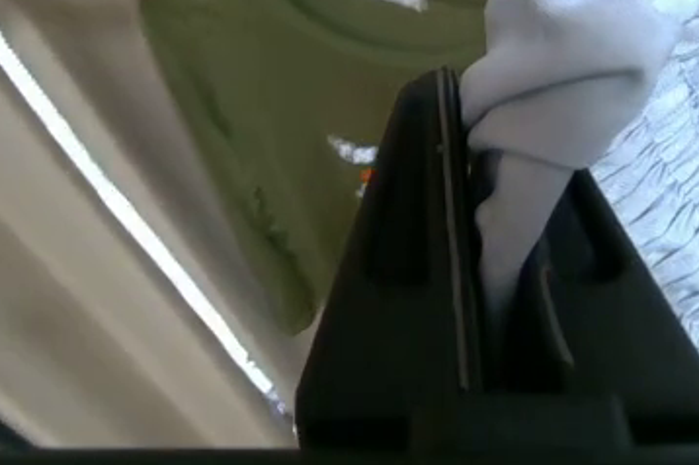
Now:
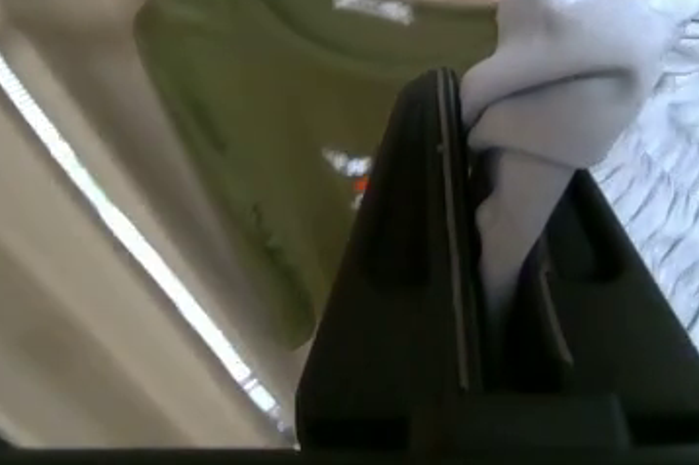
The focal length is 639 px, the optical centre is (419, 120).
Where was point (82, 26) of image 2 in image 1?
[84, 3]
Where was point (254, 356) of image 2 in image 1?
[254, 339]
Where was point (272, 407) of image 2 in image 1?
[270, 389]
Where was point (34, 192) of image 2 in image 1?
[33, 172]
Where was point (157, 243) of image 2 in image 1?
[157, 225]
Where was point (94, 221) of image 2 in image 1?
[94, 202]
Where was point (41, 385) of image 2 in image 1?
[39, 365]
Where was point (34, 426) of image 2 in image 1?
[32, 408]
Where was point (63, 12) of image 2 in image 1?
out of view
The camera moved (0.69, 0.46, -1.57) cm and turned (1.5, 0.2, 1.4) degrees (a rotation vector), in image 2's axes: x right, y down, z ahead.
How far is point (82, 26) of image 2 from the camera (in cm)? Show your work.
Same point in image 1: (84, 3)
Lens distortion: small
Without the rotation = (84, 3) rotated by (-1.5, -0.2, -1.4) degrees = (80, 28)
Disparity in x = 80 − 82 = -2 px, too small to triangulate
Depth ≈ 57.3 cm
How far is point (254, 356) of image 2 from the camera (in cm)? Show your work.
Same point in image 1: (254, 339)
Lens distortion: small
Without the rotation = (254, 339) rotated by (-1.5, -0.2, -1.4) degrees = (256, 362)
Disparity in y = 362 − 356 = 6 px, too small to triangulate
Depth ≈ 90.6 cm
